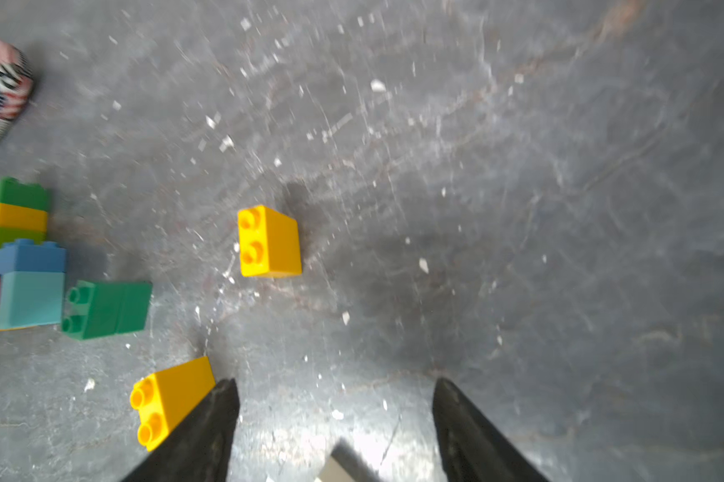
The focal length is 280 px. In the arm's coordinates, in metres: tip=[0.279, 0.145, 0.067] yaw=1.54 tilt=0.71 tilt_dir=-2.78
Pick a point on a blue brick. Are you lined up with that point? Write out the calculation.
Blue brick: pixel (33, 292)
Where the gripper would land, going straight down: (374, 355)
Gap right in the picture: about -0.258 m
Gap up in the picture: about 0.028 m
Picture right, in the arm's axes = (cos(yaw), sin(yaw)) = (cos(1.54), sin(1.54)) = (0.031, 1.000)
Picture up, in the arm's axes = (-sin(yaw), cos(yaw)) = (-1.000, 0.031)
Move = gap right * picture right + gap up * picture up = -0.258 * (0.031, 1.000) + 0.028 * (-1.000, 0.031) = (-0.036, -0.257) m
Target = tip + move = (0.279, 0.145) + (-0.036, -0.257) = (0.243, -0.112) m
Distance to move = sqrt((-0.036)^2 + (-0.257)^2) = 0.260 m
Lined up (within 0.02 m)? 0.260 >= 0.02, so no
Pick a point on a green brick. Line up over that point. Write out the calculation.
Green brick: pixel (8, 189)
Where the gripper would land, going straight down: (374, 355)
Gap right in the picture: about -0.302 m
Gap up in the picture: about 0.106 m
Picture right, in the arm's axes = (cos(yaw), sin(yaw)) = (cos(1.54), sin(1.54)) = (0.031, 1.000)
Picture up, in the arm's axes = (-sin(yaw), cos(yaw)) = (-1.000, 0.031)
Move = gap right * picture right + gap up * picture up = -0.302 * (0.031, 1.000) + 0.106 * (-1.000, 0.031) = (-0.115, -0.299) m
Target = tip + move = (0.279, 0.145) + (-0.115, -0.299) = (0.164, -0.154) m
Distance to move = sqrt((-0.115)^2 + (-0.299)^2) = 0.320 m
Lined up before the move (within 0.02 m)? 0.320 >= 0.02, so no
